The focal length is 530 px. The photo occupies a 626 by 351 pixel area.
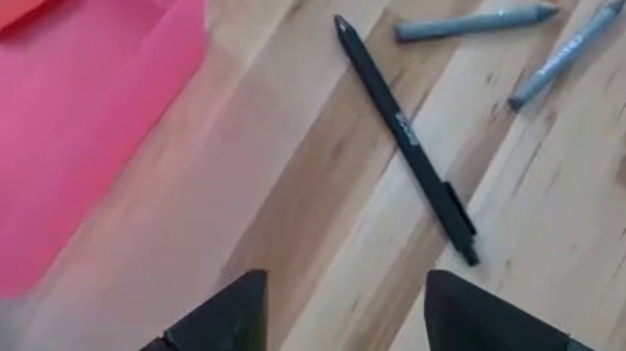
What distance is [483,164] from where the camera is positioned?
0.892 feet

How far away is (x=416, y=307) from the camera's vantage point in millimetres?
254

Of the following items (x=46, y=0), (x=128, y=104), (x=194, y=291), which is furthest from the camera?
(x=46, y=0)

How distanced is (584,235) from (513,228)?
35mm

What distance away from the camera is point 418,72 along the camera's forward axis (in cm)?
28.4

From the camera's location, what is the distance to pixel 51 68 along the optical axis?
0.282m

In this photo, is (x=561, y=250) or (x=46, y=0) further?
(x=46, y=0)

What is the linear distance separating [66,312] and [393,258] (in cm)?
16.1

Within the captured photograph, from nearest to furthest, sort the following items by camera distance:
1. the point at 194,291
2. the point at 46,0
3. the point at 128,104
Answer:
the point at 128,104 → the point at 194,291 → the point at 46,0

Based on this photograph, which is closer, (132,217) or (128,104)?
(128,104)

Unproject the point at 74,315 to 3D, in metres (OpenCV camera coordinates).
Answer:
(-0.115, 0.068, 0.251)

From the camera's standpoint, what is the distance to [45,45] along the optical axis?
0.935 feet

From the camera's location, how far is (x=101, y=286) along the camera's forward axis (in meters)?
0.255

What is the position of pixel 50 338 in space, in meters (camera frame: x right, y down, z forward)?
(-0.126, 0.078, 0.249)

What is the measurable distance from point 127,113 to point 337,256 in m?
0.118

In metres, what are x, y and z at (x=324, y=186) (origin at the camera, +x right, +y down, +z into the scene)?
(0.006, 0.006, 0.268)

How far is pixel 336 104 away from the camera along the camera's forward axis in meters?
0.279

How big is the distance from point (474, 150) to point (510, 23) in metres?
0.073

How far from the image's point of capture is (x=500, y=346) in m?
0.074

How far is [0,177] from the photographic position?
0.876 feet

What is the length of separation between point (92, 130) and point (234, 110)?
81 millimetres

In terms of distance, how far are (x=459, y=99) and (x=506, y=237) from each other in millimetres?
75
